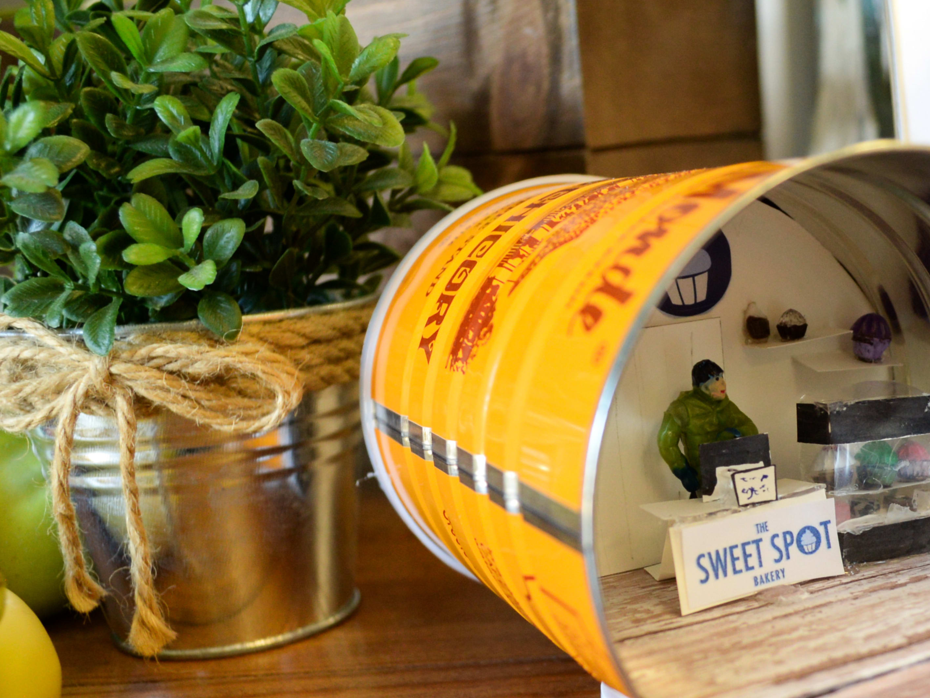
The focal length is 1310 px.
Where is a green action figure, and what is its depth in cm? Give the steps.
Position in the image: (700, 423)
Edge pixels: (676, 477), (721, 367)
Size in pixels = sqrt((721 - 676)^2 + (477 - 367)^2) = 119 px
Actual size: about 2.9 cm
Distance = focal length * actual size / size in pixels = 1310 * 2.9 / 119 = 31.9 cm
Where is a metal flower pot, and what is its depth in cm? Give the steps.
Position in the image: (228, 522)
Edge pixels: (77, 515), (354, 530)
Size in pixels = sqrt((354 - 77)^2 + (530 - 515)^2) = 277 px
Actual size: about 7.4 cm
Distance = focal length * actual size / size in pixels = 1310 * 7.4 / 277 = 35.0 cm
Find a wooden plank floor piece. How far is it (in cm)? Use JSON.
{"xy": [823, 633], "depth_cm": 27.5}
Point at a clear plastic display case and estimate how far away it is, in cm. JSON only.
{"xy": [887, 472], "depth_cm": 31.3}
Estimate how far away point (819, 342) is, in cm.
32.8
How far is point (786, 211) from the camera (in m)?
0.328
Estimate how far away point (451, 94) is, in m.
0.423
